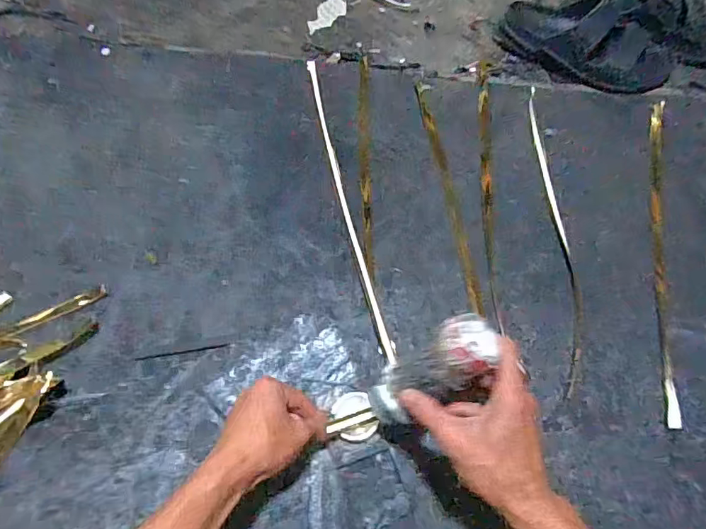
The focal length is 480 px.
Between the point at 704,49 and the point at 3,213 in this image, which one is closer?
the point at 3,213

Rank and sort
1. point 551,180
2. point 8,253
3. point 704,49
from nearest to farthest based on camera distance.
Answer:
point 8,253 → point 551,180 → point 704,49

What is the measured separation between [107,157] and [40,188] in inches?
3.41

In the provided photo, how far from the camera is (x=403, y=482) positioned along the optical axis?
0.518 m

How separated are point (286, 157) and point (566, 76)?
1.470ft

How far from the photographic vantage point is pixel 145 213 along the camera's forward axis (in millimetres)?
611

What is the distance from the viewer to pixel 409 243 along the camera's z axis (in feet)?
2.087

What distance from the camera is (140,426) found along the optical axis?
1.662 feet

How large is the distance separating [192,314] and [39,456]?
20.1 centimetres

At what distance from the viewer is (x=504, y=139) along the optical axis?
0.690 meters

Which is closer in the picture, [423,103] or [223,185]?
[223,185]

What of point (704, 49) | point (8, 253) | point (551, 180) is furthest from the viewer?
point (704, 49)

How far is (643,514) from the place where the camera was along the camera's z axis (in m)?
0.511

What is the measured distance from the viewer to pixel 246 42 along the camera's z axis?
2.441 feet

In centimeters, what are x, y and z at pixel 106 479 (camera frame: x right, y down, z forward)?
(-24.6, 21.4, 48.5)

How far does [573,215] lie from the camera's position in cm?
63.7

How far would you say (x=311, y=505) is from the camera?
506mm

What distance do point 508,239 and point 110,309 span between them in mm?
499

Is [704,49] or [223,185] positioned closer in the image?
[223,185]

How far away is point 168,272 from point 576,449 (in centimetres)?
51.5

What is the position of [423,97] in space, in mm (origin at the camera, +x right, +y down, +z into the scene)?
(105, -249, 721)

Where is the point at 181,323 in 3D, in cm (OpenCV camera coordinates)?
(-20.1, 6.9, 57.1)

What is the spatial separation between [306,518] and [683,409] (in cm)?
42.8
